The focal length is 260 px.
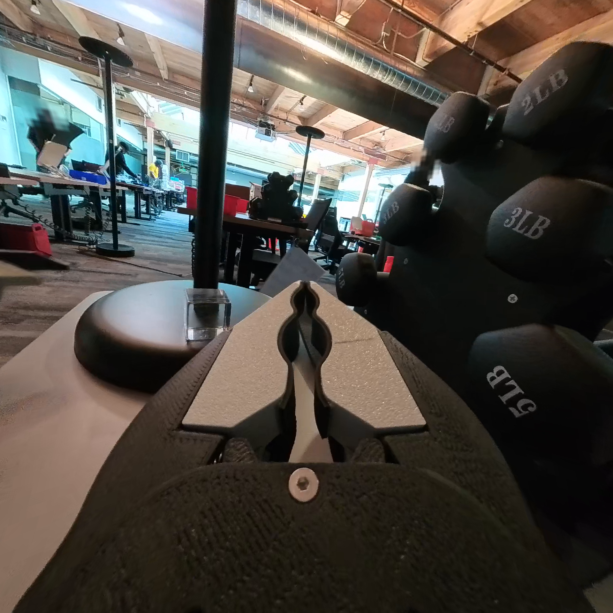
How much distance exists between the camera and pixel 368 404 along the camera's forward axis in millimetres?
70

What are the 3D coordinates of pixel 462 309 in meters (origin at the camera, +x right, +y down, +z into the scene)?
(0.147, 0.003, 0.242)

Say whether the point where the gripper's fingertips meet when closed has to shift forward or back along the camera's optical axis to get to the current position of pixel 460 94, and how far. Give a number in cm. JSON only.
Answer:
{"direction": "forward", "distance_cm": 7.5}

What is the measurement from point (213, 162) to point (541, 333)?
12.03 inches

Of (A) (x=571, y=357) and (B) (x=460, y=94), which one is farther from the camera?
(B) (x=460, y=94)

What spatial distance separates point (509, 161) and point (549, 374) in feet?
0.577

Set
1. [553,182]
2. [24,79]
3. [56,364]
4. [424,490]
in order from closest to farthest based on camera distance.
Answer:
[424,490] < [553,182] < [56,364] < [24,79]

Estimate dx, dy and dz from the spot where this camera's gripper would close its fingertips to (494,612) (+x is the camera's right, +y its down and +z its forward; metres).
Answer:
(0.027, 0.057, -0.117)

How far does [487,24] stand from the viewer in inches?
106.79

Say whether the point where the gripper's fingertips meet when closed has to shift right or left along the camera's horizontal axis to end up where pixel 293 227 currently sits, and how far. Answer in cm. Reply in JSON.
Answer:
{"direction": "left", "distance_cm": 7.9}

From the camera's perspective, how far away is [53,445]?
161 millimetres

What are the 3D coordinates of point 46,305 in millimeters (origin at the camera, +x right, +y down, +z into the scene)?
(-1680, -7, 1662)

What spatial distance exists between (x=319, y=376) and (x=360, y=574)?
0.146 ft

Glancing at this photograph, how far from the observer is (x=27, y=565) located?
4.41 inches

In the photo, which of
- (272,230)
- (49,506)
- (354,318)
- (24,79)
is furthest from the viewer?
(24,79)

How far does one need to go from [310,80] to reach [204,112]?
4.294 meters

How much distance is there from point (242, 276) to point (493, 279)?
148.9cm

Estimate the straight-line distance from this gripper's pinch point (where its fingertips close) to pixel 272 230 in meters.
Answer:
1.453

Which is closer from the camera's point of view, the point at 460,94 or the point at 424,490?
the point at 424,490

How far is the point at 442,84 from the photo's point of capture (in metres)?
3.444

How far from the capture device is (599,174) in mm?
173

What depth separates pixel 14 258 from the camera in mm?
2079

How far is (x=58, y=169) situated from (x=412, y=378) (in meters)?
3.640

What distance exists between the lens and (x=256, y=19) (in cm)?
267.9

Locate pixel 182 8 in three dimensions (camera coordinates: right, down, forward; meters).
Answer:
(-1.344, -3.233, 2.787)

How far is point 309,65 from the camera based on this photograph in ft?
10.987

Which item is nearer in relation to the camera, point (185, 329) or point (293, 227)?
point (185, 329)
